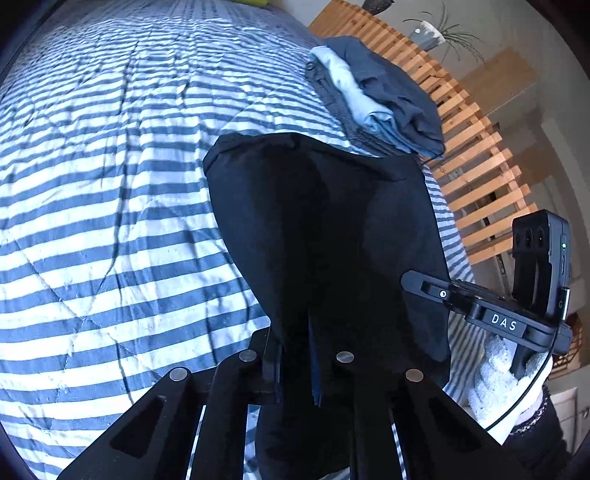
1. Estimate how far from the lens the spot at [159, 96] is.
16.7 centimeters
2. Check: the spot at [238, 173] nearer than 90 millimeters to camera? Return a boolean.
false
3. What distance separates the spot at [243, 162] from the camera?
13.8 centimeters
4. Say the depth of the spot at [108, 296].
10.4 centimeters
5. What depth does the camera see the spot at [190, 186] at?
16.0 centimeters
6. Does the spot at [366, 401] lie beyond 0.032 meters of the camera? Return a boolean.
true
